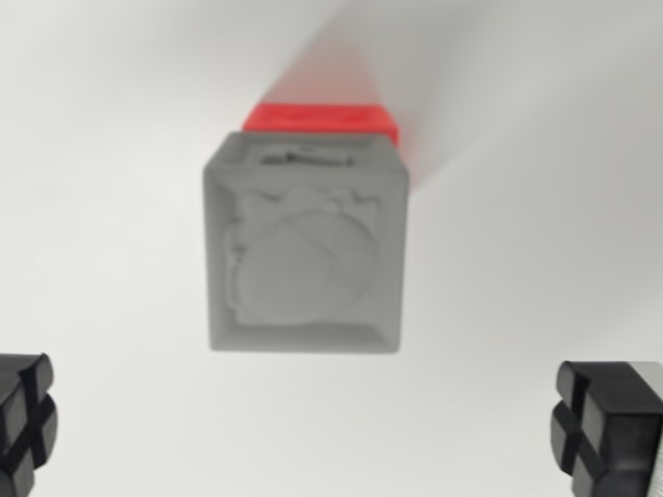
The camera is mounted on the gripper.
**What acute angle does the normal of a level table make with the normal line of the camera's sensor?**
21°

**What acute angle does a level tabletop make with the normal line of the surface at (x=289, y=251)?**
87°

